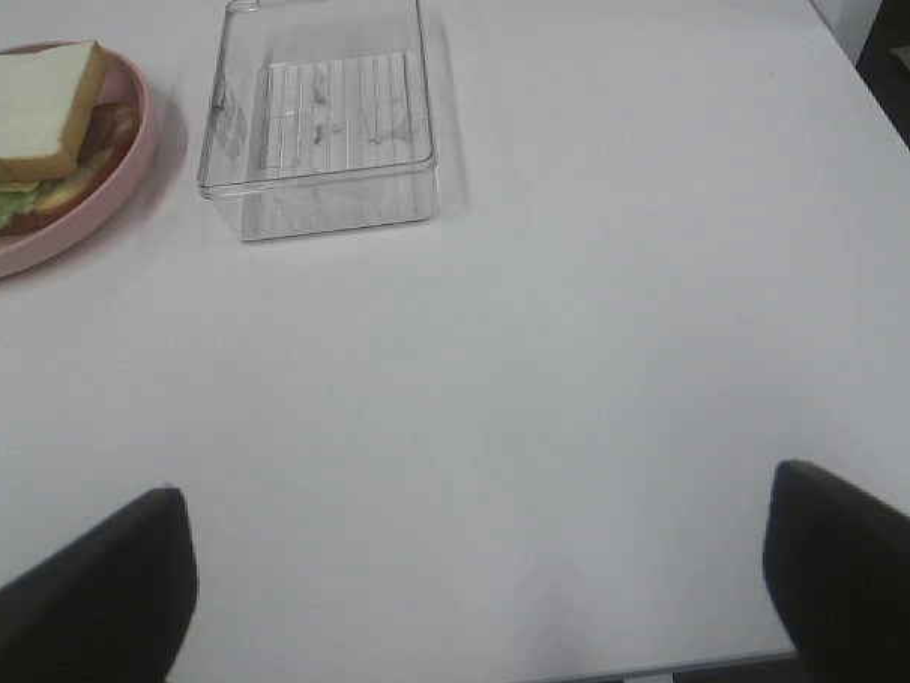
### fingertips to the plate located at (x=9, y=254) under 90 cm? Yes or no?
Yes

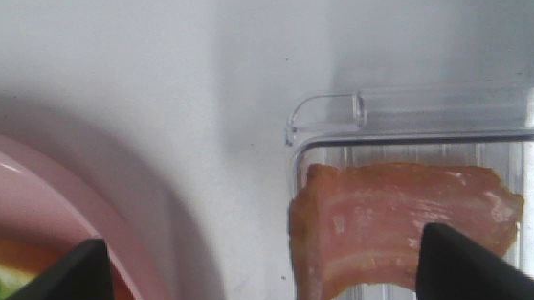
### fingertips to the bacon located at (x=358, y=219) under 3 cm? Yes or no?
No

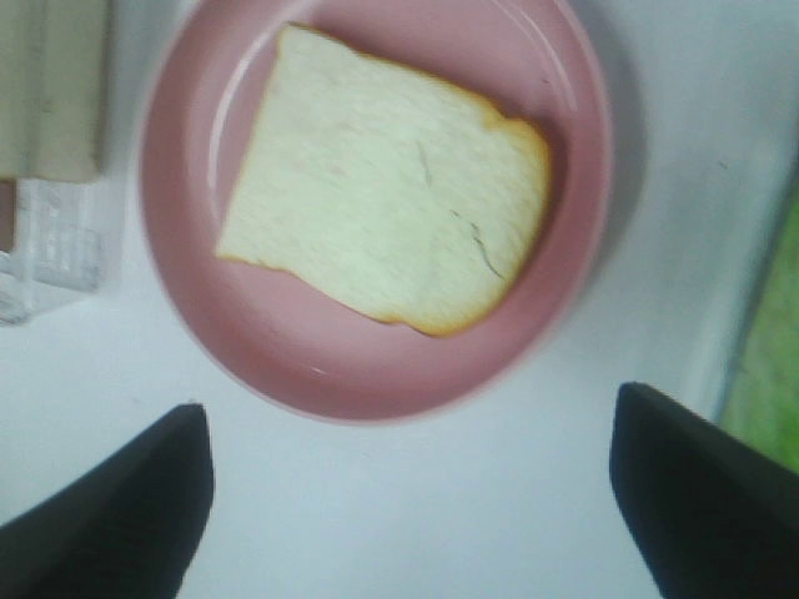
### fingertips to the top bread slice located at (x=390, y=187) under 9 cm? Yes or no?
No

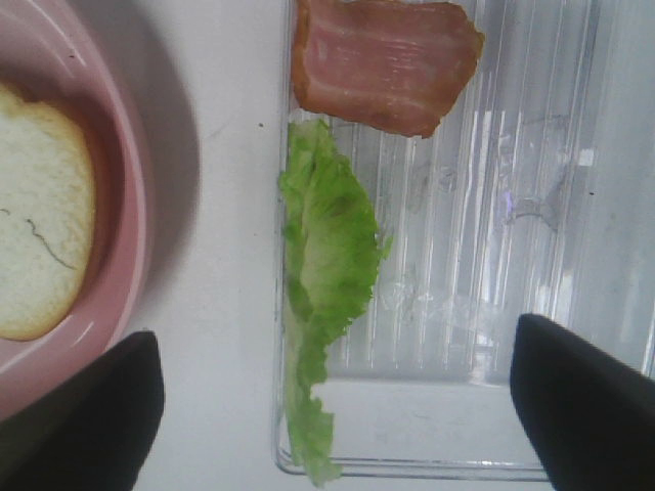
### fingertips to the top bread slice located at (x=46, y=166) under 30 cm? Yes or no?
Yes

